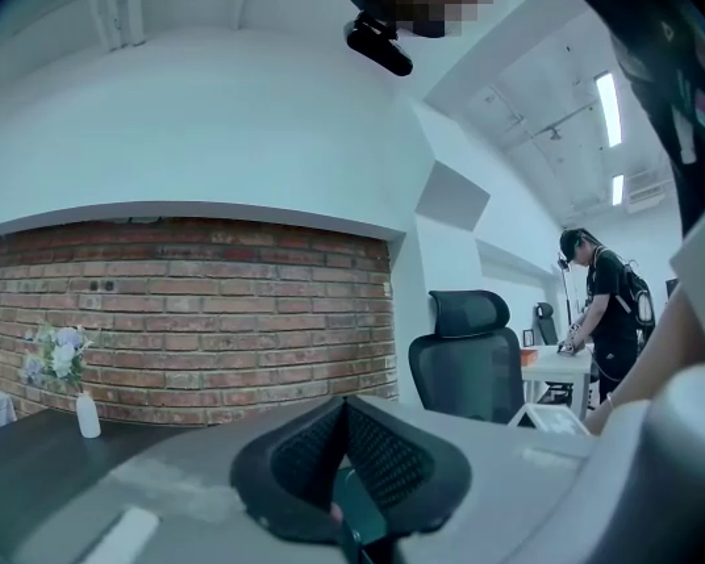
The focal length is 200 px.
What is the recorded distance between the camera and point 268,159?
1.898 ft

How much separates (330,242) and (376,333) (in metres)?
0.403

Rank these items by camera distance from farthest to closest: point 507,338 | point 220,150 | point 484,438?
point 507,338, point 220,150, point 484,438

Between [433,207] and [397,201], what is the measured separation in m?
0.145

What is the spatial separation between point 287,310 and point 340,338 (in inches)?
8.45

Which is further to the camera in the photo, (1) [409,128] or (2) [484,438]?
(1) [409,128]

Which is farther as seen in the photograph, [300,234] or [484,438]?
[300,234]

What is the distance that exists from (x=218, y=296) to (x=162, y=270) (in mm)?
214

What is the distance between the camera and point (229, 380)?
1.649 ft

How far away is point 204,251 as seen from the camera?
0.552 m

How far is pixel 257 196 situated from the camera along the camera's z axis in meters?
0.538

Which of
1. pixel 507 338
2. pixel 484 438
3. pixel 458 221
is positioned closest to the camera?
pixel 484 438

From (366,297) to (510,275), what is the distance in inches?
58.58

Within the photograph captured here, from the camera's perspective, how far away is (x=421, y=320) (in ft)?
2.253

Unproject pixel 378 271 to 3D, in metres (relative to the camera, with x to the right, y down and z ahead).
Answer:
(0.109, -0.045, 0.839)

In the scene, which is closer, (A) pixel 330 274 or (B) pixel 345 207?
(B) pixel 345 207

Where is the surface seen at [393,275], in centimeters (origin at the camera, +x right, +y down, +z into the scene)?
(17.7, -2.9, 84.0)

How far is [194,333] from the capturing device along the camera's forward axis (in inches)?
19.20

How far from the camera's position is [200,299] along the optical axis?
0.519 meters

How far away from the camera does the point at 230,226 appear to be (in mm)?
607

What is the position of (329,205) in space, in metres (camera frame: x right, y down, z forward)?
(-0.075, -0.257, 0.642)

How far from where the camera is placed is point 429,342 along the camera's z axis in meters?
0.556

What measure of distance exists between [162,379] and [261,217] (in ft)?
1.981
